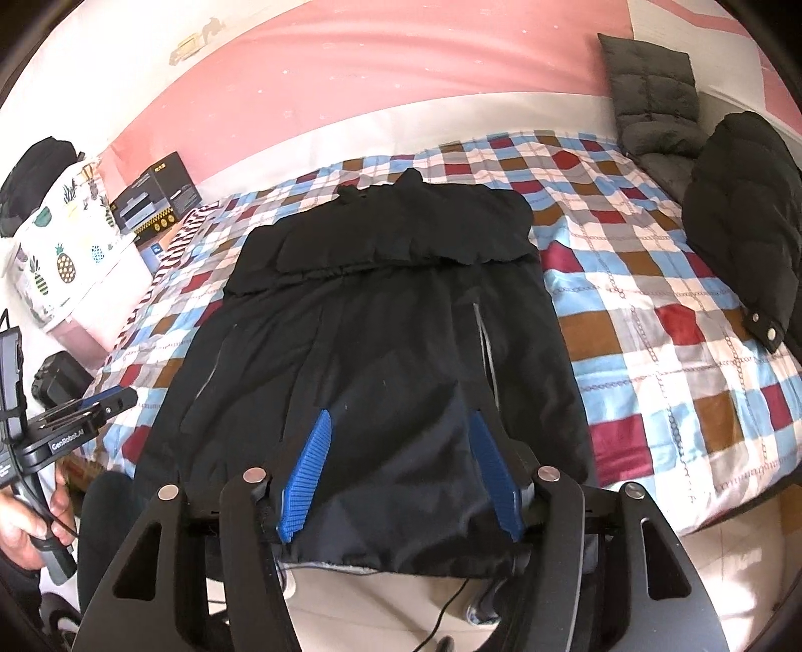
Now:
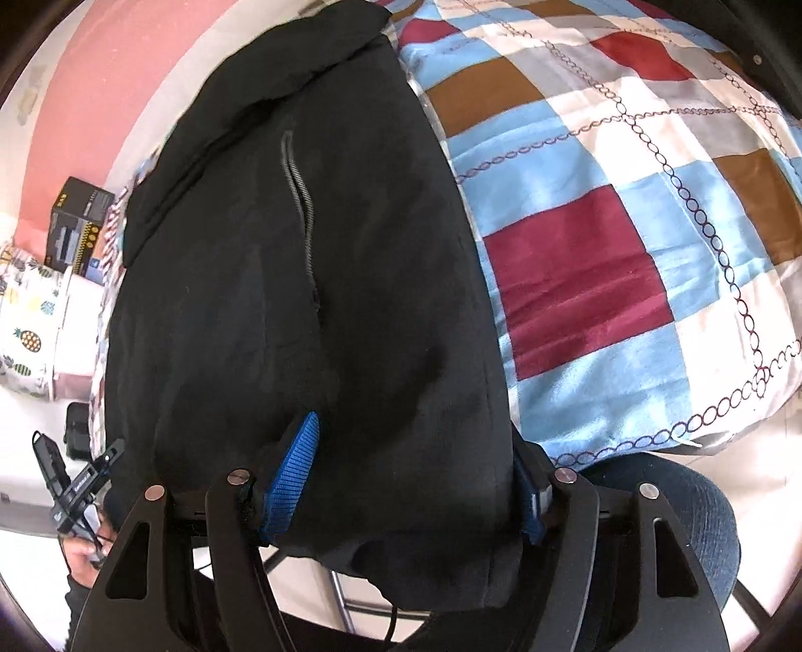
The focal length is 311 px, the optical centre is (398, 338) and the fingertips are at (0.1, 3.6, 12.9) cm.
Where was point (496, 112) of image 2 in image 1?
[597, 355]
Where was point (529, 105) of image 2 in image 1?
[614, 355]
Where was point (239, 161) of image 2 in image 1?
[419, 291]
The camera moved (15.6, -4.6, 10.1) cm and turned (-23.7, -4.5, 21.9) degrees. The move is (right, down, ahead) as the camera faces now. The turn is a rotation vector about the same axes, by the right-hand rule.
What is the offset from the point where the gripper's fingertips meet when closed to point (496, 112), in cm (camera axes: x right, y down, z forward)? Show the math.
Same point in image 1: (597, 355)
Lens distortion: too large to triangulate
Estimated depth ≈ 14.9 cm
Right of the camera ≈ 6.1 cm
Down from the camera ≈ -14.1 cm
Offset = (right, down, depth) − fingertips = (6.1, -14.1, 14.9) − (0.1, 3.6, 12.9) = (6.0, -17.7, 2.0) cm
Would the fingertips close on that exact spot? no
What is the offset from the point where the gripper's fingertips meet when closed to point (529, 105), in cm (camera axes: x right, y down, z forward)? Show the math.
Same point in image 1: (614, 355)
Lens distortion: too large to triangulate
Estimated depth ≈ 13.9 cm
Right of the camera ≈ 8.1 cm
Down from the camera ≈ -14.5 cm
Offset = (right, down, depth) − fingertips = (8.1, -14.5, 13.9) − (0.1, 3.6, 12.9) = (8.0, -18.1, 1.0) cm
Would the fingertips close on that exact spot? no
